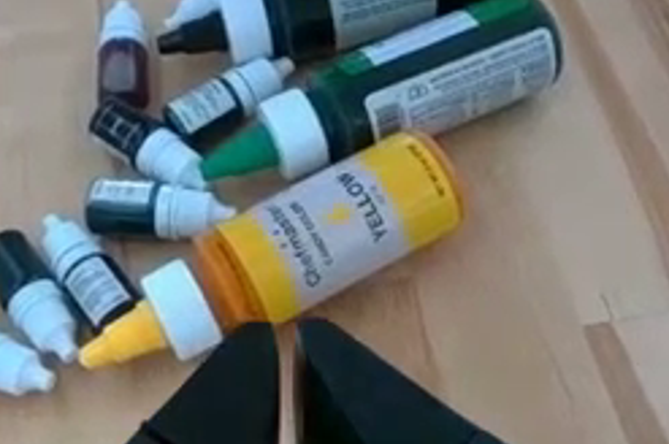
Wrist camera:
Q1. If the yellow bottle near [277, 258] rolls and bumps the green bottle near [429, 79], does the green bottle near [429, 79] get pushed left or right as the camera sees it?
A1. right

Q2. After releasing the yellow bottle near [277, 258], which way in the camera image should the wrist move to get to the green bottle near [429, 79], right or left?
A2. right

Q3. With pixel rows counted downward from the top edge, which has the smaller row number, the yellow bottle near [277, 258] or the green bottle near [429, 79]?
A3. the green bottle

